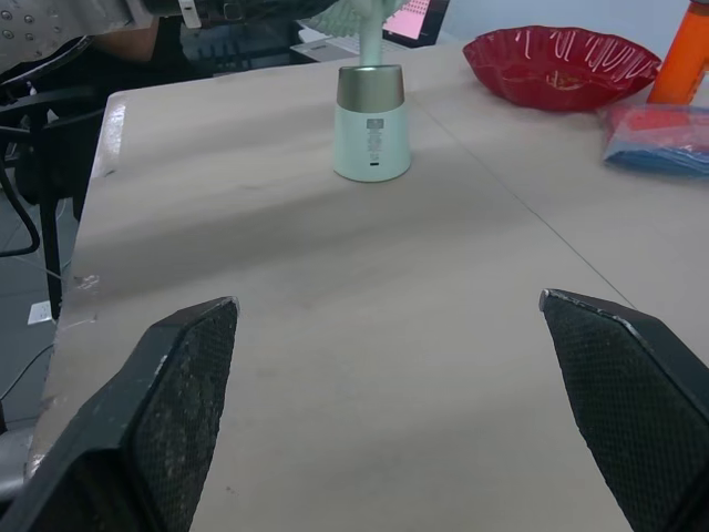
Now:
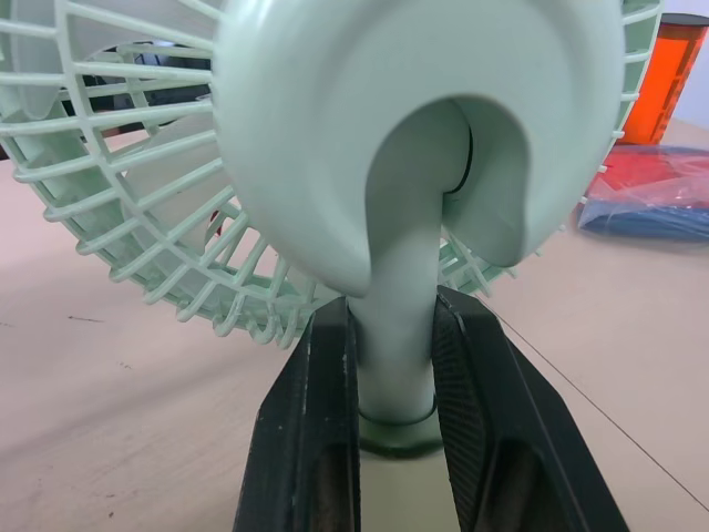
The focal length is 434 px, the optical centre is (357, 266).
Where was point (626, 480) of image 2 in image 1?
[593, 296]
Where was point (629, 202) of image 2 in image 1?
[643, 141]
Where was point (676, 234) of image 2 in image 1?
[677, 169]
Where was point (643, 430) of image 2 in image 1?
[612, 275]
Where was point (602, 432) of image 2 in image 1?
[585, 274]
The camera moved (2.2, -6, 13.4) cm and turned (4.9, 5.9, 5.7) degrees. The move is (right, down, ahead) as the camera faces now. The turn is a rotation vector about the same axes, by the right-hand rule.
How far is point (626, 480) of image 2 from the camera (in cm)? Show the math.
In image 1: (593, 296)
Lens distortion: small
Corrected for the turn = (593, 296) rotated by (-4.9, -5.9, -5.7) degrees = (543, 311)
Shift in y = 311 − 480 = -169 px
Pixels from centre = 311 − 266 = 45 px
Depth = (focal length × move down − pixels from centre × move ahead) ÷ shift = (434 × (-6) − 45 × 13.4) ÷ (-169) = (-2604 − 603) ÷ (-169) = -3207 ÷ (-169) = 19.0 cm
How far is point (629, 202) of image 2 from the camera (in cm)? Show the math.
In image 1: (643, 141)
Lens distortion: small
Corrected for the turn = (643, 141) rotated by (-4.9, -5.9, -5.7) degrees = (567, 163)
Shift in x = 567 − 629 = -62 px
Pixels from centre = 567 − 357 = 210 px
Depth = (focal length × move right − pixels from centre × move ahead) ÷ shift = (434 × 2.2 − 210 × 13.4) ÷ (-62) = (954.8 − 2814) ÷ (-62) = -1859.2 ÷ (-62) = 30.0 cm
